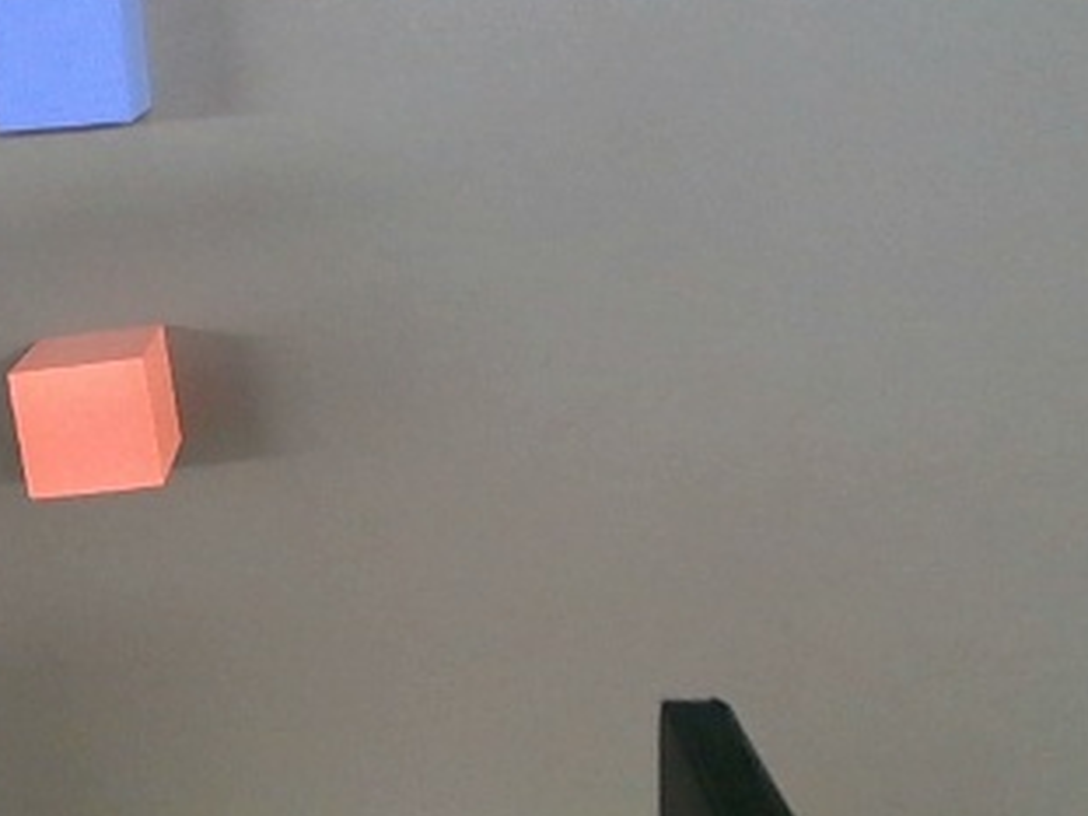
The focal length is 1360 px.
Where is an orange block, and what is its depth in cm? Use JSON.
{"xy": [89, 393], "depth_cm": 60.4}
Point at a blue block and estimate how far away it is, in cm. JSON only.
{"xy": [68, 50], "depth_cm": 57.2}
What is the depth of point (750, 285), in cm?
65.0
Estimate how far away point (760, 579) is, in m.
0.679
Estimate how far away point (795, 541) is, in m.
0.675
